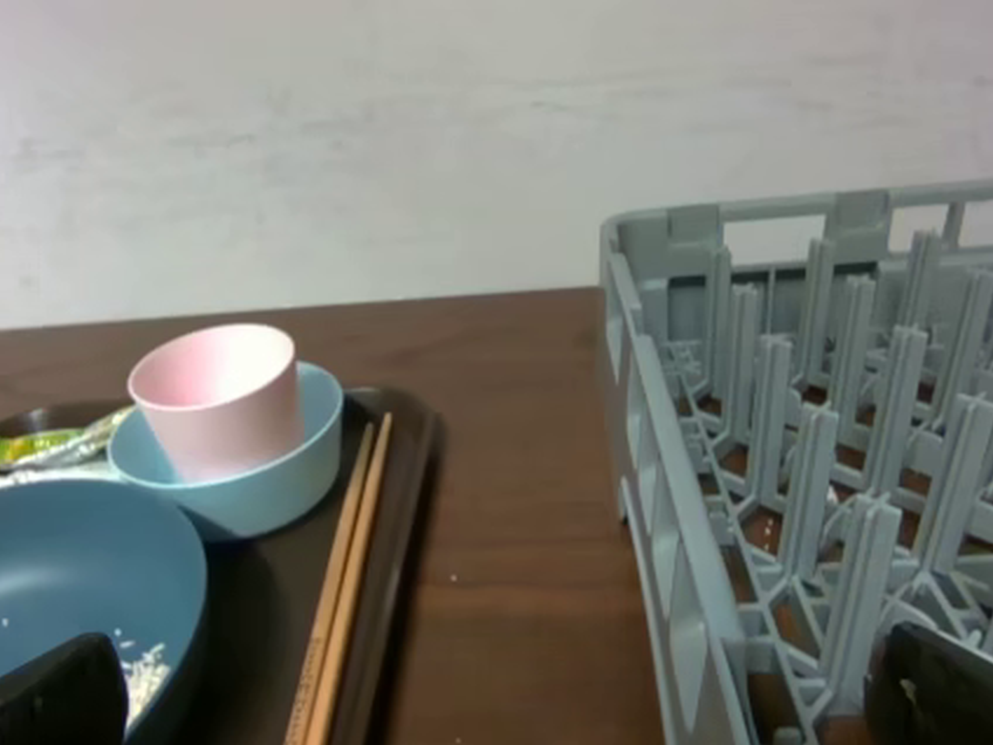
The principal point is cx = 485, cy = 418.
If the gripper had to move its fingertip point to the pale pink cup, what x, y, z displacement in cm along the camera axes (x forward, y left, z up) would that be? 28.4, 13.8, 6.1
